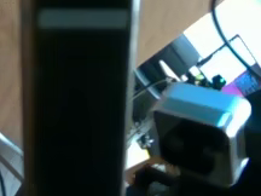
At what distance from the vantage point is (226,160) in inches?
7.82

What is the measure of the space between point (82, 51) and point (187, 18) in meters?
0.874

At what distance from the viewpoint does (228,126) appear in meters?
0.187

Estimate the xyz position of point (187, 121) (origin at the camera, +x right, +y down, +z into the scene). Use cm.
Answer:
(2.6, 1.0, 19.2)

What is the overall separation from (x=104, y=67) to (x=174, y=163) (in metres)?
0.175

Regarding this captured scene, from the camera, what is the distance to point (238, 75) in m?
2.684

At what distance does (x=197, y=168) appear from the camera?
0.213 meters

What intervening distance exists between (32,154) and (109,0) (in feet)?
0.076

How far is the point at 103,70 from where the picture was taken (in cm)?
5.0

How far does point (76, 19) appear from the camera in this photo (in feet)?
0.154

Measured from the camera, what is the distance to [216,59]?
2784 mm

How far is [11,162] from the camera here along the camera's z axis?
520 mm

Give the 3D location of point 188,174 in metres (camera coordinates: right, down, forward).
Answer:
(0.030, 0.040, 0.221)
